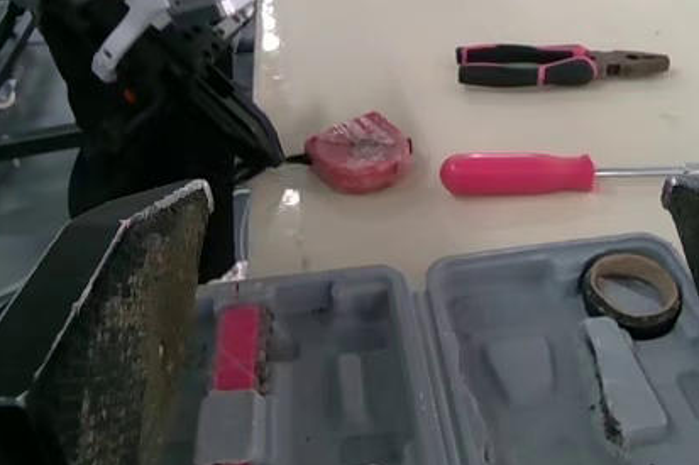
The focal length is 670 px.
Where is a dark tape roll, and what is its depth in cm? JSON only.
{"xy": [628, 266], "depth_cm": 30.3}
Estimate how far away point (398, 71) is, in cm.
50.3
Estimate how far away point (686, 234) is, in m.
0.097
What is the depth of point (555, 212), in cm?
35.9
